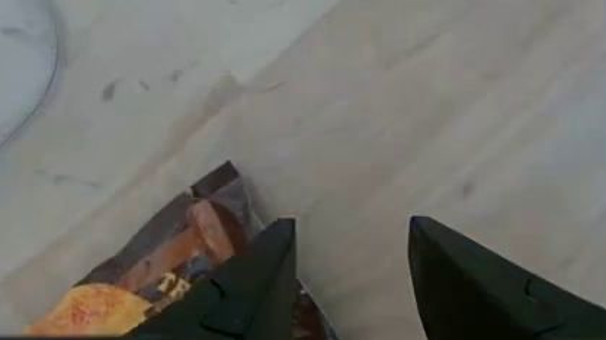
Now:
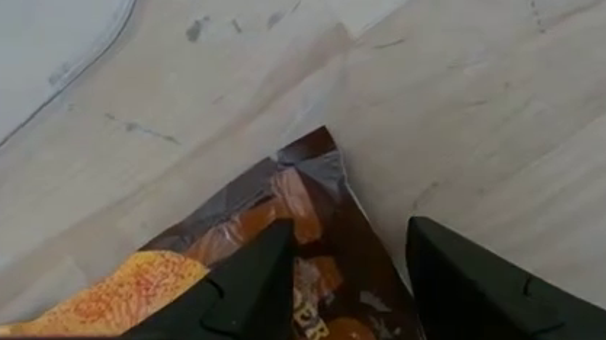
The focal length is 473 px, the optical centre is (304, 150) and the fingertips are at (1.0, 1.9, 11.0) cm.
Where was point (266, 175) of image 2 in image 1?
[183, 207]
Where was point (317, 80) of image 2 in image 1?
[215, 123]
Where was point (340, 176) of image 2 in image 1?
[245, 203]
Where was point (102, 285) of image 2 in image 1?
[43, 319]
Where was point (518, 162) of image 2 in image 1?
[380, 174]
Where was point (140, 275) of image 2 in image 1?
[75, 307]
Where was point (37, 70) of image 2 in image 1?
out of view
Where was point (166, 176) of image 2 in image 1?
[93, 218]
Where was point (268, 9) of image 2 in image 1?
[169, 68]
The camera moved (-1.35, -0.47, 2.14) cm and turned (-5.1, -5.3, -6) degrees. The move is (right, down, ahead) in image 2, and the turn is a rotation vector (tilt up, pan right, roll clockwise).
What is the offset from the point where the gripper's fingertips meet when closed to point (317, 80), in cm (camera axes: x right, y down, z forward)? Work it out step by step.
Same point in image 1: (215, 123)
Lens distortion: small
Corrected for the turn = (215, 123) rotated by (5.1, 5.3, 6) degrees = (264, 74)
Parallax in x = 264 - 317 = -53 px
Pixels from centre = 264 - 304 = -40 px
Depth = (focal length × move right - pixels from centre × move ahead) / parallax = (473 × (-1.35) - (-40) × 2.14) / (-53) = (-638.55 - (-85.6)) / (-53) = -552.95 / (-53) = 10.4 cm
Right of the camera = (x - centre x) × depth / focal length = (317 - 304) × 10.4 / 473 = 0.3 cm
Down from the camera = (y - centre y) × depth / focal length = (80 - 150) × 10.4 / 473 = -1.5 cm
Offset = (right, down, depth) - fingertips = (0.3, -1.5, 10.4) - (1.0, 1.9, 11.0) = (-0.7, -3.4, -0.6) cm
Between the fingers? no
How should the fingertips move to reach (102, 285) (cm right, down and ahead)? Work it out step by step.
Same point in image 1: (43, 319)
Lens distortion: small
Corrected for the turn = (43, 319) rotated by (5.1, 5.3, 6) degrees = (90, 243)
Parallax in y = 243 - 285 = -42 px
Pixels from centre = 243 - 150 = 93 px
Depth = (focal length × move down - pixels from centre × move ahead) / parallax = (473 × (-0.47) - 93 × 2.14) / (-42) = (-222.31 - 199.02) / (-42) = -421.33 / (-42) = 10.0 cm
Right of the camera = (x - centre x) × depth / focal length = (102 - 304) × 10.0 / 473 = -4.3 cm
Down from the camera = (y - centre y) × depth / focal length = (285 - 150) × 10.0 / 473 = 2.9 cm
Offset = (right, down, depth) - fingertips = (-4.3, 2.9, 10.0) - (1.0, 1.9, 11.0) = (-5.3, 1.0, -1.0) cm
Between the fingers? no
